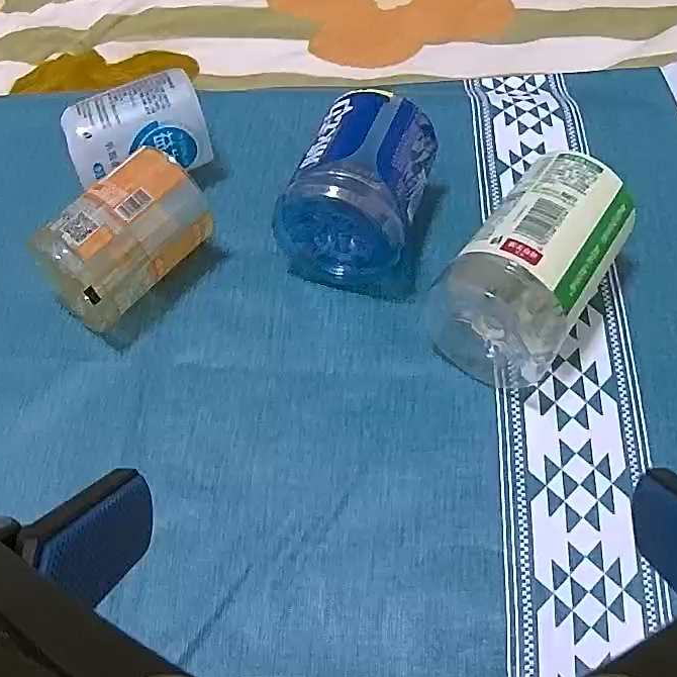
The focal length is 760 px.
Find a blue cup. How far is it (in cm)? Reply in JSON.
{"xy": [361, 188], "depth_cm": 34.4}
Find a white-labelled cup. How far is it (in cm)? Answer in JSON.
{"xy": [138, 132], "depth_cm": 38.3}
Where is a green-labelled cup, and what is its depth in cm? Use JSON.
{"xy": [538, 269], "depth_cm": 31.7}
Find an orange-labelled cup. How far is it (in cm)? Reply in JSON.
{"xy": [123, 249], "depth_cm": 33.9}
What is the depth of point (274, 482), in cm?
32.3
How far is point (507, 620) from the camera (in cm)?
28.7
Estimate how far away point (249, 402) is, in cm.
34.6
